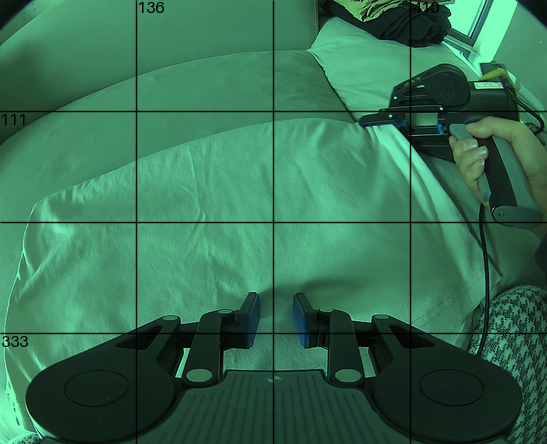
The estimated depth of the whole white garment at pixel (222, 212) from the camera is 0.203 meters.
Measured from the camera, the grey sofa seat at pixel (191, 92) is 0.301 meters away.
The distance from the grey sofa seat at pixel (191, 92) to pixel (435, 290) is 0.374 meters.
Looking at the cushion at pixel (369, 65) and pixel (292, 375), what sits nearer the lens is pixel (292, 375).
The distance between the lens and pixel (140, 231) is 0.191 meters.
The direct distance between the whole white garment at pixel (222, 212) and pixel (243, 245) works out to 0.035 meters.
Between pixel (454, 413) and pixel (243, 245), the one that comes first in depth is pixel (454, 413).
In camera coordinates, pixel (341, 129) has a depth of 0.260 meters.
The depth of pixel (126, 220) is 0.194 meters.
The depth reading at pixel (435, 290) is 0.175 meters.
